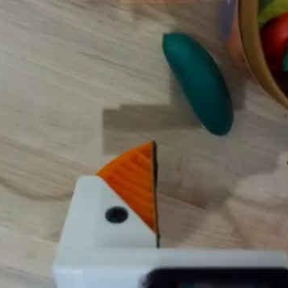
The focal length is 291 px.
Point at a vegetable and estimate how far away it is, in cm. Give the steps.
Pixel: (197, 80)
Edge pixels: (175, 32), (228, 131)
Span in pixels = √((228 - 175)² + (131 - 32)²) = 112 px
True span ≈ 8.8 cm
Depth = focal length · true span / span in pixels = 291 · 8.8 / 112 = 22.9 cm
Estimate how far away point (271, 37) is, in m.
0.176
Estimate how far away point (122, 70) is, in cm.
23.9
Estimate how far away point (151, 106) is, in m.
0.251
